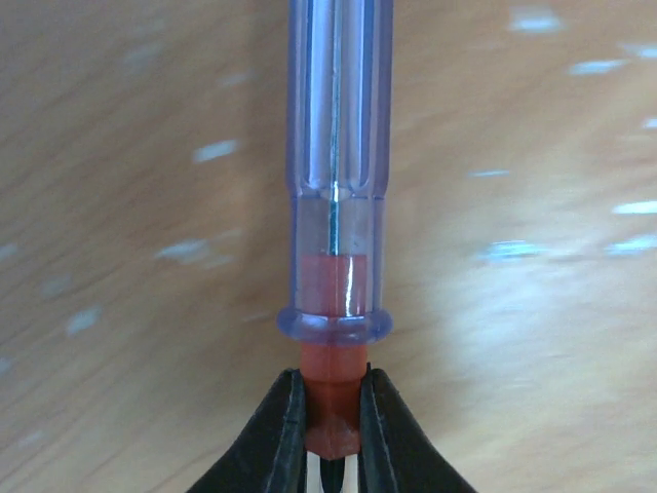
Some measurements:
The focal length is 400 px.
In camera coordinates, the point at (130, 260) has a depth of 104 millimetres.
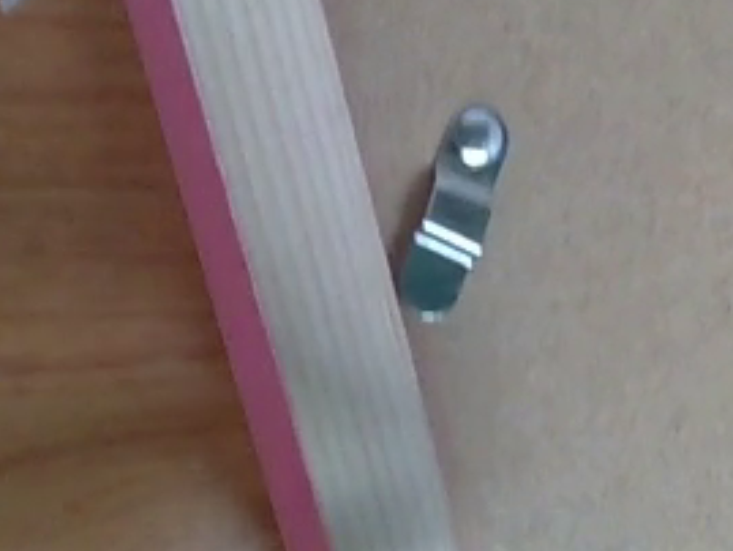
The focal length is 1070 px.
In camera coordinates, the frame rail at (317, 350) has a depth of 107 millimetres.
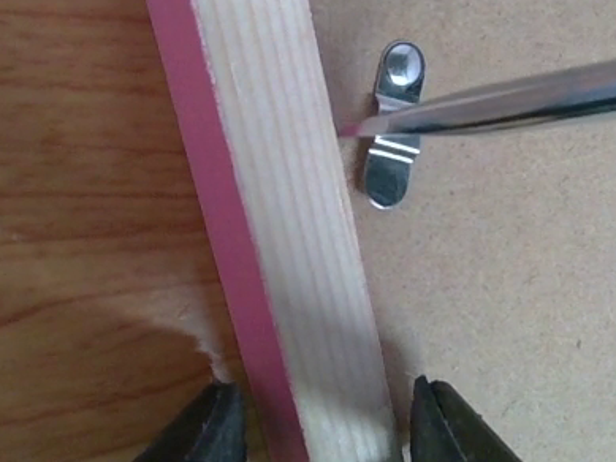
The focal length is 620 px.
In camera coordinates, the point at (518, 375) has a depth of 112 millimetres.
